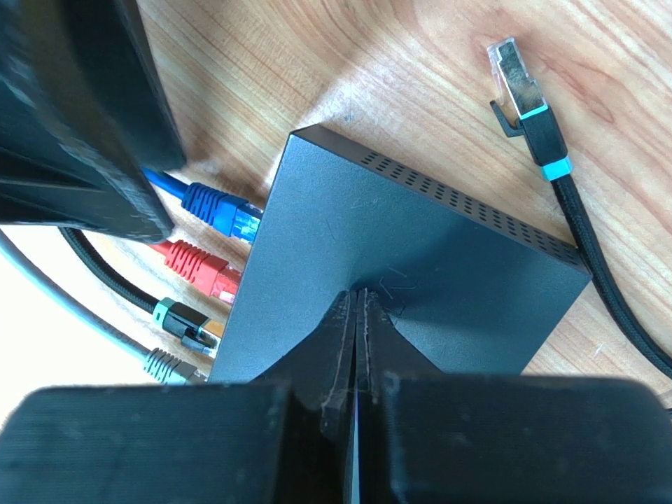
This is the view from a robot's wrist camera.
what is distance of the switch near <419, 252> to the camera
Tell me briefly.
Close to 137 mm.
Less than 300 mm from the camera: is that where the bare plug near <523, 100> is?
Yes.
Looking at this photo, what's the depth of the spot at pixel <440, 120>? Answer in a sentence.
I'd say 147 mm.
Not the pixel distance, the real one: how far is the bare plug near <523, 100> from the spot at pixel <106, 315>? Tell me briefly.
Best guess: 205 mm.
